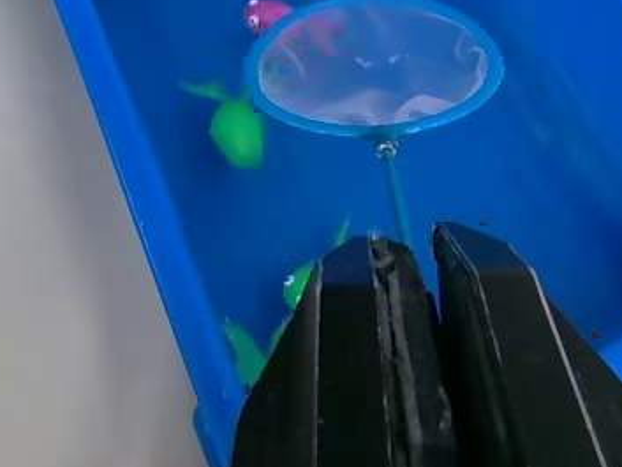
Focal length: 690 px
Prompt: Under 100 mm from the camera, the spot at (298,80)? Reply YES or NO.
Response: NO

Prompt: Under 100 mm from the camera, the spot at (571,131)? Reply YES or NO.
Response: NO

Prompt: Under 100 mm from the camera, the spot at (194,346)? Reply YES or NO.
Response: NO

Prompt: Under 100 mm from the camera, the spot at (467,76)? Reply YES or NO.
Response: NO

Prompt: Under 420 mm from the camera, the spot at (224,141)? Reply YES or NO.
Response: YES

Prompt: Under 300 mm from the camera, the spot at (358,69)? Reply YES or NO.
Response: YES

